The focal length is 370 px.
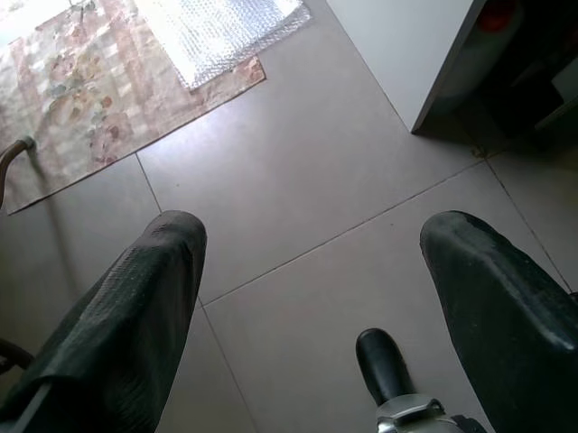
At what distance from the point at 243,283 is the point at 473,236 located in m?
0.632

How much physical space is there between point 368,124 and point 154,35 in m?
0.503

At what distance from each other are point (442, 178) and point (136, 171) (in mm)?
604

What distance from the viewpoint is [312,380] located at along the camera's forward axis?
64.4 centimetres

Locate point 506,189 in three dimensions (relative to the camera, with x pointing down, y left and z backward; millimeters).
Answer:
(-51, -386, -643)

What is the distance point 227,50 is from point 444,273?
769 millimetres

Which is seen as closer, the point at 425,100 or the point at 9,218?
the point at 425,100

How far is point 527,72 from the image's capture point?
1.881 feet

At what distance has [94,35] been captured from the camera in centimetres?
82.0

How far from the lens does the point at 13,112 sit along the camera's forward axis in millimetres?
828

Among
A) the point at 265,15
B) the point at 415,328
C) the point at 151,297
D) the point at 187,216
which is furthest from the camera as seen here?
the point at 265,15

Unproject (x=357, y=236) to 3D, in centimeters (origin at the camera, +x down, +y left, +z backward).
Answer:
(3.5, -12.3, -66.8)

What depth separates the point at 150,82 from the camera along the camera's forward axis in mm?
775

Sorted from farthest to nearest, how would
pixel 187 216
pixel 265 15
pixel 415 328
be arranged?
pixel 265 15 > pixel 415 328 > pixel 187 216

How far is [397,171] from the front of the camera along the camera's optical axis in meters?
0.673

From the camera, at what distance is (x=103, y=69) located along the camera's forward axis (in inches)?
31.60

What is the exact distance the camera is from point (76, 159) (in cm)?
78.2

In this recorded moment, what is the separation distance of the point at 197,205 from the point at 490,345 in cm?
69.0

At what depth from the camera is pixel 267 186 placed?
2.311 ft

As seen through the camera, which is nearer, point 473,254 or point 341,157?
point 473,254

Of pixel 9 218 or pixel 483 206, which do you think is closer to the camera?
pixel 483 206

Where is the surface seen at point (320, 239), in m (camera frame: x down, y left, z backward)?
(0.040, -0.055, -0.677)

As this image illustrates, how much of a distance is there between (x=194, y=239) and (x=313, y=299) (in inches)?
23.42
